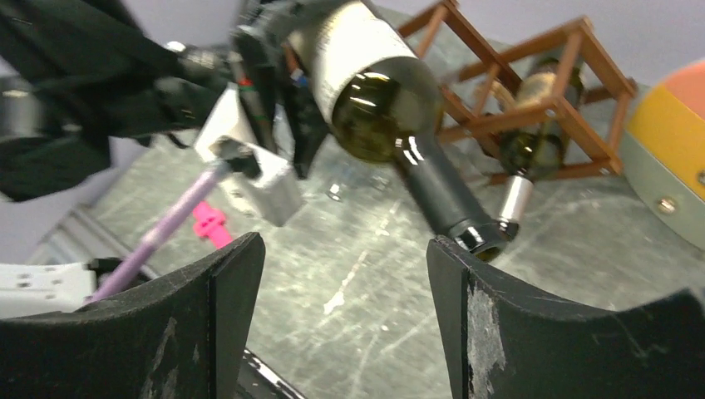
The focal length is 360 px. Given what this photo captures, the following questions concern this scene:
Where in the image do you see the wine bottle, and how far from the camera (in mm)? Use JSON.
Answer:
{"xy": [378, 116], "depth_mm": 208}

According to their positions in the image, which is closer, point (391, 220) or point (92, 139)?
point (92, 139)

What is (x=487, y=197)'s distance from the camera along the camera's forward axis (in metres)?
0.566

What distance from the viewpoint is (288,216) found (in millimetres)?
220

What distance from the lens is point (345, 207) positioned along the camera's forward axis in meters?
0.599

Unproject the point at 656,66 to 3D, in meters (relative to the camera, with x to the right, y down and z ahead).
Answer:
(0.481, -0.213, 0.577)

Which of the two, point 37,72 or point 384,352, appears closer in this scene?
point 37,72

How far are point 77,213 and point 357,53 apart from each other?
0.724m

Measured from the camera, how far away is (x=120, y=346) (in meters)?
0.061

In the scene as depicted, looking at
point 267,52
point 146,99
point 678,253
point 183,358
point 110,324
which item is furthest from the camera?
point 678,253

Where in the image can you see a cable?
(163, 225)

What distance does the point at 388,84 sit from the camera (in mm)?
204

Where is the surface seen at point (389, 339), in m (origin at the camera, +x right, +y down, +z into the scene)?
(0.042, 0.197, 0.499)

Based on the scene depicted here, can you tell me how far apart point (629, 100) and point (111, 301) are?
0.530 m

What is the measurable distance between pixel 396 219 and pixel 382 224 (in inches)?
0.92

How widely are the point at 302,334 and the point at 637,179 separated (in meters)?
0.518

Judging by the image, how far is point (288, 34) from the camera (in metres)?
0.214

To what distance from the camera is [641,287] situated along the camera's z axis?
47.6 cm

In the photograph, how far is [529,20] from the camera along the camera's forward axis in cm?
63.8
